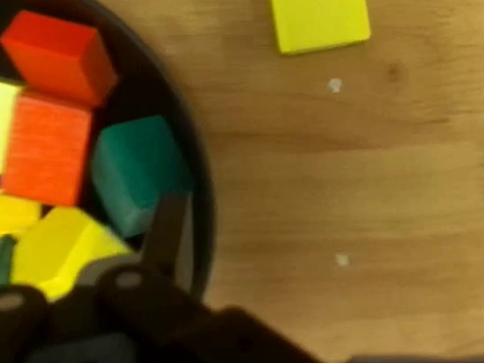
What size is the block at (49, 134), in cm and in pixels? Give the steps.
True span ≈ 3.7 cm
Edges: (37, 201), (57, 98)
Span in pixels = √((57 − 37)² + (201 − 98)²) = 105 px
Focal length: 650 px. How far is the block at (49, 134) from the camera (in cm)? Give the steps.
Distance from the camera = focal length × true span ÷ span in pixels = 650 × 3.7 ÷ 105 = 22.9 cm
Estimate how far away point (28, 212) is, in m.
0.242
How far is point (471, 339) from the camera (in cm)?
29.7
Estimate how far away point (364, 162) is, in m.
0.287
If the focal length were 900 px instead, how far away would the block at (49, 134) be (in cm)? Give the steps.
Distance from the camera = focal length × true span ÷ span in pixels = 900 × 3.7 ÷ 105 = 31.7 cm
